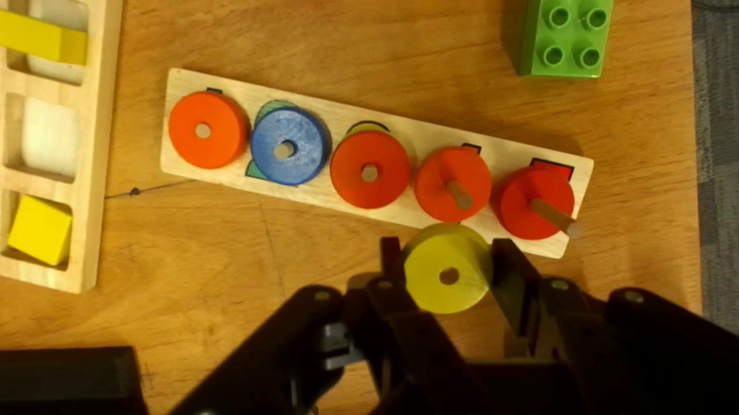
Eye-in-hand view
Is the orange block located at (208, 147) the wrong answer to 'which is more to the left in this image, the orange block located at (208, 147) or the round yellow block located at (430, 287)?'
no

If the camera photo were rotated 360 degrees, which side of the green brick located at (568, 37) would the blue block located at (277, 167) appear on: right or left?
left

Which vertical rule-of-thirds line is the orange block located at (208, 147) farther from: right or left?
right

